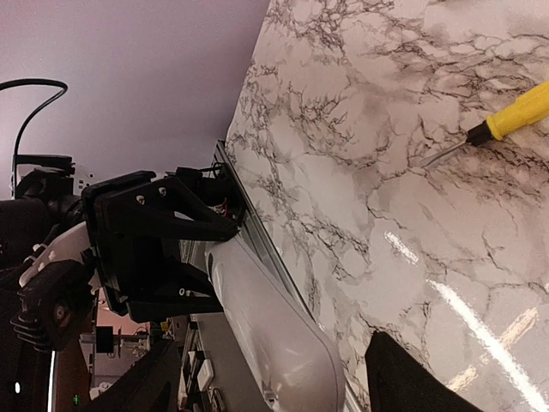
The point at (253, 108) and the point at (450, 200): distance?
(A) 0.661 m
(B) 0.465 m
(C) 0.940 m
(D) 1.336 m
(B)
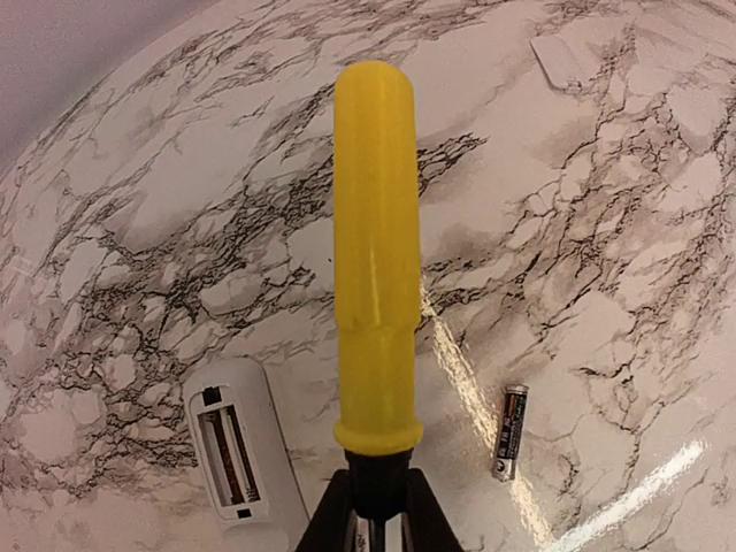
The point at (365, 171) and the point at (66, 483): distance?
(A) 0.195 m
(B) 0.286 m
(B)
